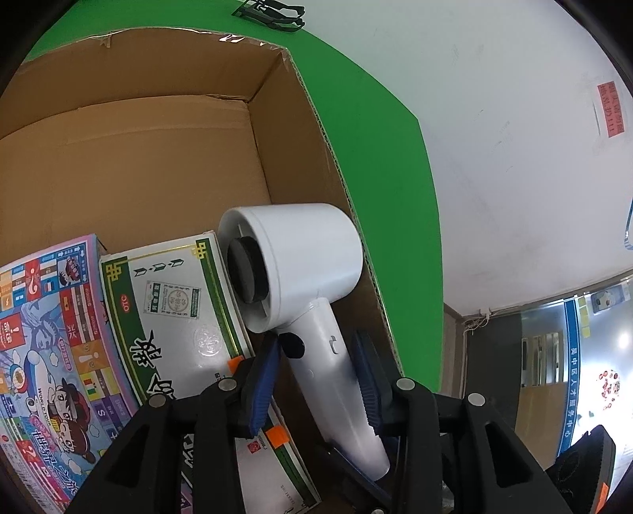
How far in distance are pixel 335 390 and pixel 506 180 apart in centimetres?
103.1

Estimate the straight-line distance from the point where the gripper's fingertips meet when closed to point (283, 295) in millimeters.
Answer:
47

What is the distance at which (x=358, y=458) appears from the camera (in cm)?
10.2

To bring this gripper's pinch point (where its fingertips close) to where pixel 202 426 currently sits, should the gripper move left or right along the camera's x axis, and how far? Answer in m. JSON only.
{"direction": "left", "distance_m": 0.035}

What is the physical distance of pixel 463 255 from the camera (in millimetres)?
1201

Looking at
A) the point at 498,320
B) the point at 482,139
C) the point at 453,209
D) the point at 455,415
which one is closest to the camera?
the point at 455,415

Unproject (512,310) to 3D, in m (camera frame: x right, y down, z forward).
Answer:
(1.751, 0.356, 1.605)

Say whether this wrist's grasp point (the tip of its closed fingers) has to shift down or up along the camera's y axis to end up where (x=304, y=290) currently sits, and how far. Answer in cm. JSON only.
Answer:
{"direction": "up", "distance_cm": 2.7}

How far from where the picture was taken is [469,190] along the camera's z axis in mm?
811

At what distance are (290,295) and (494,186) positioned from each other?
1.036 m

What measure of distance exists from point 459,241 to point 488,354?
1.398 m

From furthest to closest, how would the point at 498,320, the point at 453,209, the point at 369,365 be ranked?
the point at 498,320 → the point at 453,209 → the point at 369,365

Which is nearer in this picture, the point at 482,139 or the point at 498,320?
the point at 482,139

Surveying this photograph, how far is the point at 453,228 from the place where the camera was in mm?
1039

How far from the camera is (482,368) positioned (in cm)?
174.4

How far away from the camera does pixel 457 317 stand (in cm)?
202.8

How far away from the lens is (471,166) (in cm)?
70.8

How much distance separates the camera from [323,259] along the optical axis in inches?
4.14

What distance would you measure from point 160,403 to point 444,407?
0.102 meters

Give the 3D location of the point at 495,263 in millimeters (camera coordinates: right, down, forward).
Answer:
(1093, -40, 1184)

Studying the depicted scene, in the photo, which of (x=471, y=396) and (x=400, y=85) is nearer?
(x=471, y=396)

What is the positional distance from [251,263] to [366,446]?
11.2 centimetres

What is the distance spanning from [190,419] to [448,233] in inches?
49.45

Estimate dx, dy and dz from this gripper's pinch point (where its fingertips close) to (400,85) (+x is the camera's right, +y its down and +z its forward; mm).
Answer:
(255, -585, 405)

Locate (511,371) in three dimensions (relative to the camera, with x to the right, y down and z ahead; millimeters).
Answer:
(1731, 893, 1480)

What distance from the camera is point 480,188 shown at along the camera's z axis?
2.543 ft

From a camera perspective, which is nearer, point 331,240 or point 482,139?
point 331,240
